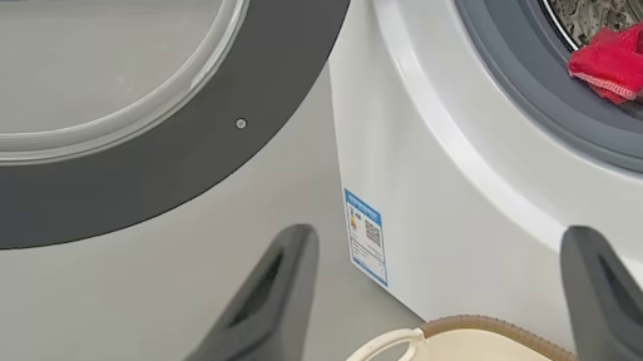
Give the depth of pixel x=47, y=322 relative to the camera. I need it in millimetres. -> 739 mm
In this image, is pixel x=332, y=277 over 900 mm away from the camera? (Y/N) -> N
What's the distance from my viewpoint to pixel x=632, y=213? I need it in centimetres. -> 38.5 cm
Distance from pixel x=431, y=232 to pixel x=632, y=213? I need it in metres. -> 0.210 m
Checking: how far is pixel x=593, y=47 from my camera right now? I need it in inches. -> 16.5 in
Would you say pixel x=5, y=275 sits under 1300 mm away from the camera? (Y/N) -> Y
